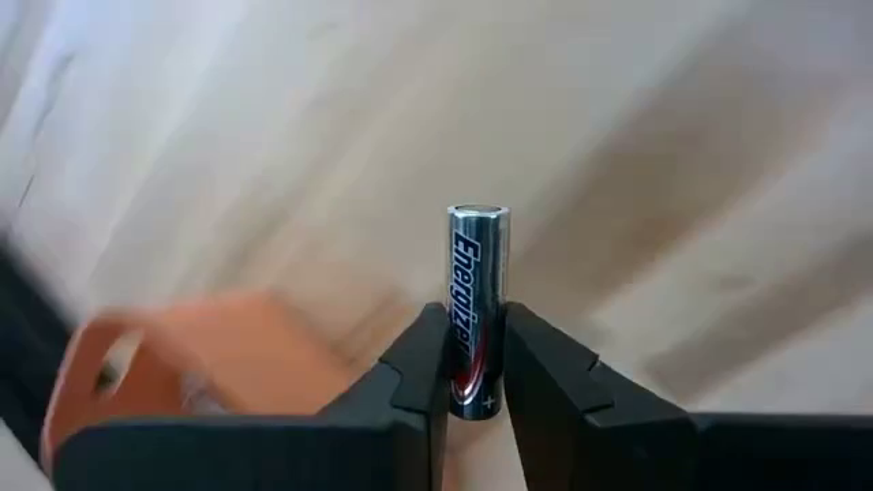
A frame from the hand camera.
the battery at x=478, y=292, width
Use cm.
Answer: Approximately 1.1 cm.
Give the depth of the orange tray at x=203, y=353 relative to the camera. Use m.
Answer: Roughly 0.148 m from the viewpoint.
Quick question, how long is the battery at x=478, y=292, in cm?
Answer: Estimated 4.6 cm.
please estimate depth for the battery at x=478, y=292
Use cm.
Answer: Approximately 9.0 cm.
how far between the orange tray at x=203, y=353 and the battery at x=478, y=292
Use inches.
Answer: I'd say 4.3 in.
